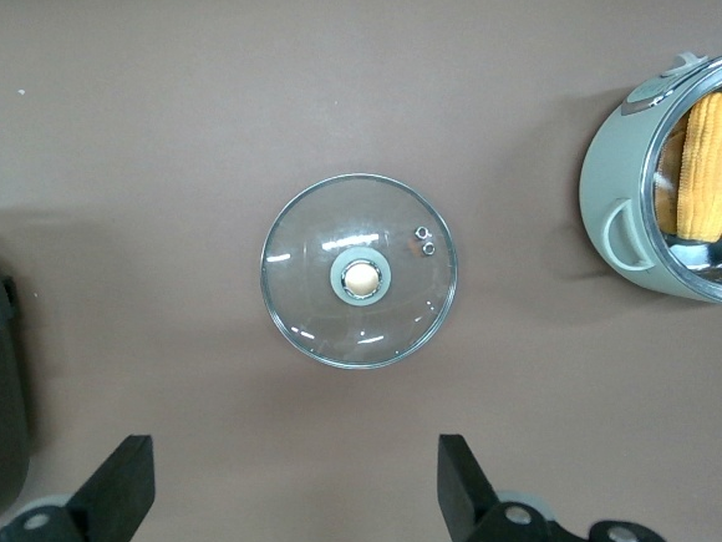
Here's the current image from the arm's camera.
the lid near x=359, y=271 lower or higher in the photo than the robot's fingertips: higher
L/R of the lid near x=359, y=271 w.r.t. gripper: right
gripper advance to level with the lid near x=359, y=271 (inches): 15.6
